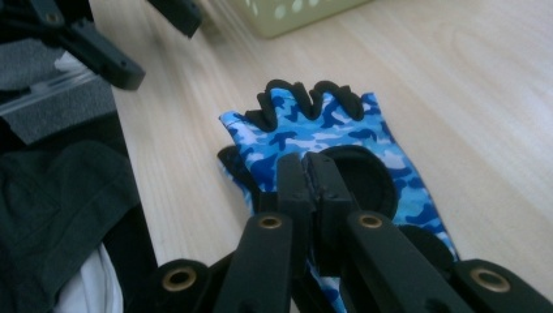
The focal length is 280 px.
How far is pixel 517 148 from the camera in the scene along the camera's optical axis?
0.552 feet

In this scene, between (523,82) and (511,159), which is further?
(523,82)

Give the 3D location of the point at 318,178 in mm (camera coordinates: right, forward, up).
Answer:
(13, 86, -7)

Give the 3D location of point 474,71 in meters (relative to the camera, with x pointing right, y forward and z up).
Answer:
(0.142, 0.201, 0.061)

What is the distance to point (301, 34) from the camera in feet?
0.765

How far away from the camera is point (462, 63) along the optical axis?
0.206 m

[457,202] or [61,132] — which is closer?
[457,202]

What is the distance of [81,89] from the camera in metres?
1.114

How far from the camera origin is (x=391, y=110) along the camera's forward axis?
18.8 centimetres

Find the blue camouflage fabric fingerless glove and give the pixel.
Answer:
(326, 140)

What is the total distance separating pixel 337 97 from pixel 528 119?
0.125 metres

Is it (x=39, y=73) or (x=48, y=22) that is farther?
(x=39, y=73)

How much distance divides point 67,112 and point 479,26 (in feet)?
4.143

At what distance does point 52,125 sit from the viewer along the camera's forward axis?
1.031m

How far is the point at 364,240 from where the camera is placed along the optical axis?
0.206 feet

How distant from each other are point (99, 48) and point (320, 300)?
163 mm

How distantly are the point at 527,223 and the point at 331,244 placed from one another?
0.443ft

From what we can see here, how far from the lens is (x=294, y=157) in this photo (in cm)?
10.4
